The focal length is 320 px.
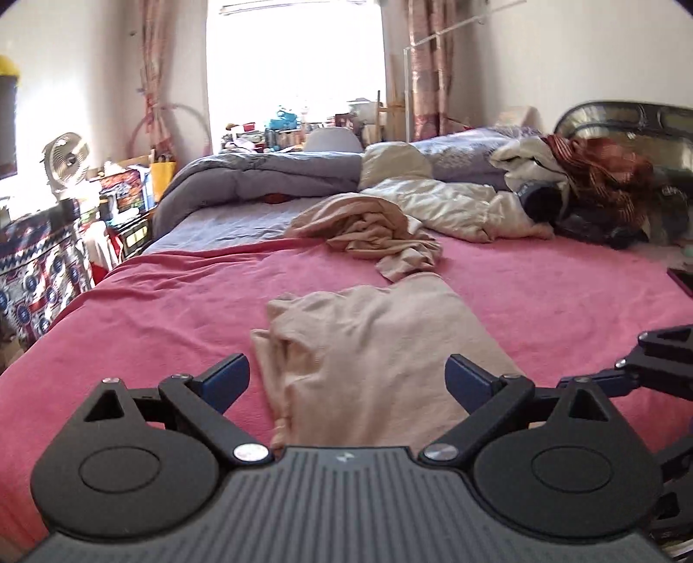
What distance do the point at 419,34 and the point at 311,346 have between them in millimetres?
2689

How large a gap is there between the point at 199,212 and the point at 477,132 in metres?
1.351

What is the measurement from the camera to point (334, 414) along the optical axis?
212 millimetres

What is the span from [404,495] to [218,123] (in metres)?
3.031

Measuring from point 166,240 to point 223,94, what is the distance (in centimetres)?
269.3

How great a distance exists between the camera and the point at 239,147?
2.514 metres

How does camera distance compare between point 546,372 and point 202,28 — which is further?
point 202,28

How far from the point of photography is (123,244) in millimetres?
1519

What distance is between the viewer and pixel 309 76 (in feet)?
9.006

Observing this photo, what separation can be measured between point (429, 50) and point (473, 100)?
58.0 cm

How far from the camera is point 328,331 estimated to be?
0.295 meters

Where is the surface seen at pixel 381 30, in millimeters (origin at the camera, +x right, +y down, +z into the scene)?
(268, -2080, 2071)

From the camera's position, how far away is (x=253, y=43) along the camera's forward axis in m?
2.457

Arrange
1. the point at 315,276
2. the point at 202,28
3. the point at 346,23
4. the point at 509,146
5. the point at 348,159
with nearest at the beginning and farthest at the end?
1. the point at 315,276
2. the point at 509,146
3. the point at 348,159
4. the point at 202,28
5. the point at 346,23

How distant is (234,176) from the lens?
40.78 inches

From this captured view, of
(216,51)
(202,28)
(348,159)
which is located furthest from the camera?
(216,51)

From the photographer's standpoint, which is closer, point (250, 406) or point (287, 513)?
point (287, 513)

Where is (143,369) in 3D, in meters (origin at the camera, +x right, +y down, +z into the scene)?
(-0.202, 0.085, 0.263)

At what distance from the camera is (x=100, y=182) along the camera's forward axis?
1.449m

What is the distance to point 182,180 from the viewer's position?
40.55 inches

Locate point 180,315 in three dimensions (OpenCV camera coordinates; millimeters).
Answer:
(-215, 42, 375)

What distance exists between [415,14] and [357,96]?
1.082 metres

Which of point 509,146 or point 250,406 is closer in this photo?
point 250,406
